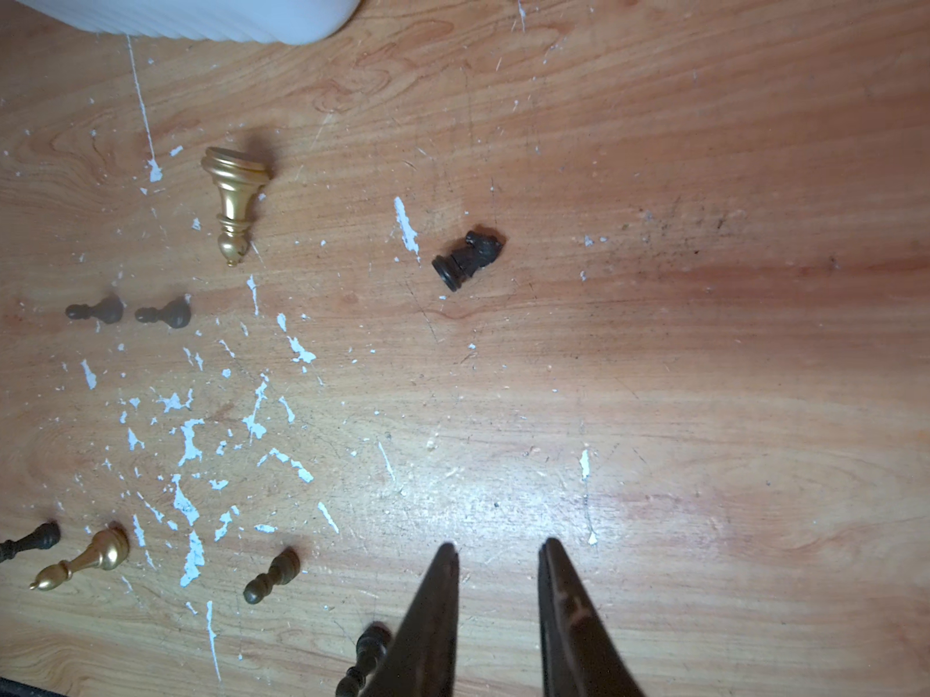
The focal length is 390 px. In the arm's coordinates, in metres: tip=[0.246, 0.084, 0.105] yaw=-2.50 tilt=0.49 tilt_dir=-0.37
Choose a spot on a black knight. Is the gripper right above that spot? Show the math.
Black knight: pixel (469, 259)
Where the gripper would land: (557, 443)
Error right in the image ≈ -0.040 m
Error up in the image ≈ 0.081 m
Image right, in the arm's axes = (cos(yaw), sin(yaw)) = (cos(-2.50), sin(-2.50)) = (-0.801, -0.598)
Image up, in the arm's axes = (-sin(yaw), cos(yaw)) = (0.598, -0.801)
Move = error right * image right + error up * image up = -0.040 * (-0.801, -0.598) + 0.081 * (0.598, -0.801) = (0.080, -0.041) m
New position = tip + move = (0.246, 0.084) + (0.080, -0.041) = (0.326, 0.043) m
Length of the move = sqrt(0.080^2 + (-0.041)^2) = 0.090 m
Lined up (within 0.02 m)? 0.090 >= 0.02, so no
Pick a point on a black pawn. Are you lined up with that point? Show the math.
Black pawn: pixel (366, 656)
Where the gripper would land: (557, 443)
Error right in the image ≈ -0.098 m
Error up in the image ≈ -0.113 m
Image right, in the arm's axes = (cos(yaw), sin(yaw)) = (cos(-2.50), sin(-2.50)) = (-0.801, -0.598)
Image up, in the arm's axes = (-sin(yaw), cos(yaw)) = (0.598, -0.801)
Move = error right * image right + error up * image up = -0.098 * (-0.801, -0.598) + (-0.113) * (0.598, -0.801) = (0.011, 0.149) m
New position = tip + move = (0.246, 0.084) + (0.011, 0.149) = (0.257, 0.233) m
Length of the move = sqrt(0.011^2 + 0.149^2) = 0.149 m
Lined up (within 0.02 m)? 0.149 >= 0.02, so no
